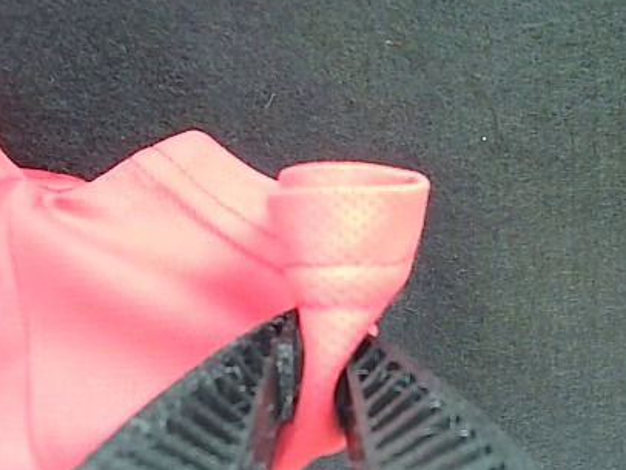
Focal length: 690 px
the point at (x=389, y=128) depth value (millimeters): 202
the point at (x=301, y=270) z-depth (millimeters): 126
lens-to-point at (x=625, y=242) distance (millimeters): 212
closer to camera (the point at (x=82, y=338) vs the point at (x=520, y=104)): point at (x=82, y=338)
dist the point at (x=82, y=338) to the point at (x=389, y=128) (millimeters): 100
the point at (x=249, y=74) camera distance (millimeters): 198
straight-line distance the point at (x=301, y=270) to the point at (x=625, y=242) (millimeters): 132
